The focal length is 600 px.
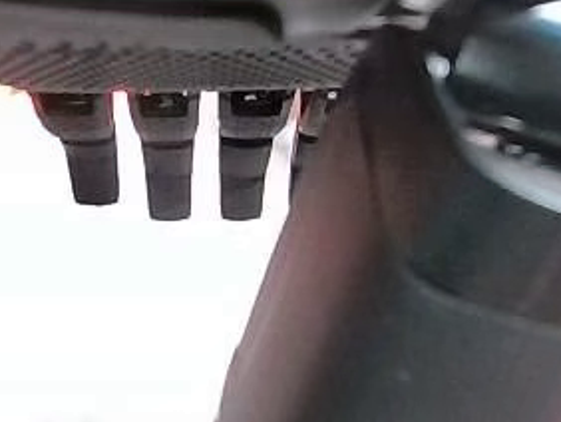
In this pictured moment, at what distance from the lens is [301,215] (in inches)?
2.61

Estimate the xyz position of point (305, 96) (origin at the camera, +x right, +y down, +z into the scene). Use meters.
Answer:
(0.004, -0.022, 0.121)

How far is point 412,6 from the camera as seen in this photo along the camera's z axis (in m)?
0.06

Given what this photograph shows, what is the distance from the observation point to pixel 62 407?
28.14 inches

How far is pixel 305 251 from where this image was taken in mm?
64

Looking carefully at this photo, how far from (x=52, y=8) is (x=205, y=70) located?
23 millimetres

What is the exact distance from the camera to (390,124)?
0.183 ft

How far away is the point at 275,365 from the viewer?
0.07 meters

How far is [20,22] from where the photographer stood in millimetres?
58

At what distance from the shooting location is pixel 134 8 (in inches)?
2.18

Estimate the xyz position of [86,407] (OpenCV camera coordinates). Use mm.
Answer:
(-249, 254, 738)

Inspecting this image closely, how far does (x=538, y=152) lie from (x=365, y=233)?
0.02m

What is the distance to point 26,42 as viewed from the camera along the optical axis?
6.3 cm

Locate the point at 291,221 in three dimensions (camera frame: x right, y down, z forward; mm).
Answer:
(1, 1, 70)

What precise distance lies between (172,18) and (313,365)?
1.42 inches
